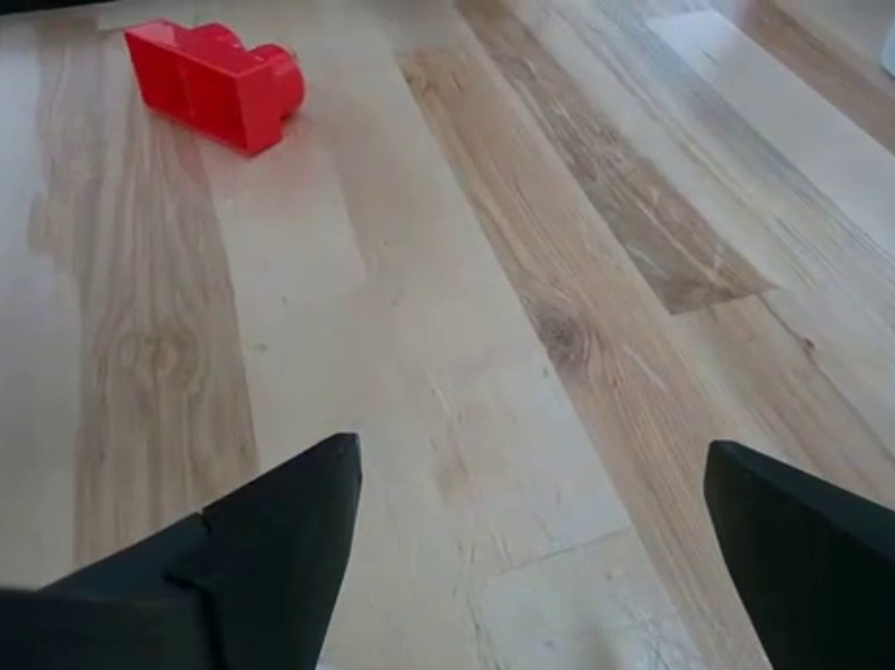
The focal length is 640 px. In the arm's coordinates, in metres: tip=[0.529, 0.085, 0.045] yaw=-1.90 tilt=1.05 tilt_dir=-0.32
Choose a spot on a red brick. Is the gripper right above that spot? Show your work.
Red brick: at (212, 79)
Spot straight below the gripper: (525, 580)
Offset right in the image ~ -0.110 m
Offset up in the image ~ 0.173 m
Image right, in the arm's axes = (cos(yaw), sin(yaw)) = (cos(-1.90), sin(-1.90)) = (-0.323, -0.946)
Image up, in the arm's axes = (-sin(yaw), cos(yaw)) = (0.946, -0.323)
Move = offset right * image right + offset up * image up = -0.110 * (-0.323, -0.946) + 0.173 * (0.946, -0.323) = (0.199, 0.048) m
Target = tip + move = (0.529, 0.085) + (0.199, 0.048) = (0.728, 0.133) m
Distance to move = sqrt(0.199**2 + 0.048**2) = 0.205 m
Lined up (within 0.02 m)? 0.205 >= 0.02, so no
